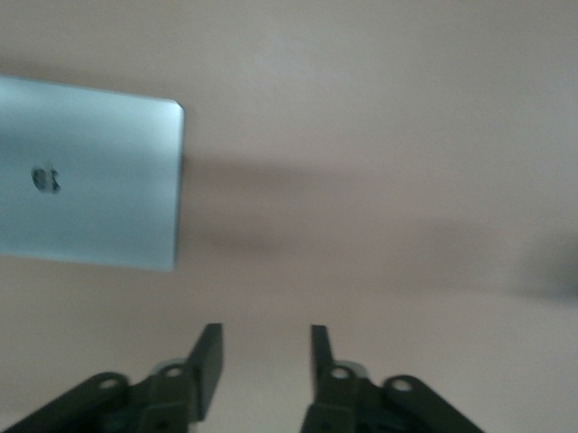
The alignment correction needed for the apple logo at pixel (45,175) in the gripper frame is 28 cm to the left and 8 cm up.
Aiming the tool tip at the laptop at pixel (91,155) without moving forward requires 22 cm to the left and 10 cm up.
The approach-axis offset between the TCP and the laptop at pixel (91,155) is 26 cm.
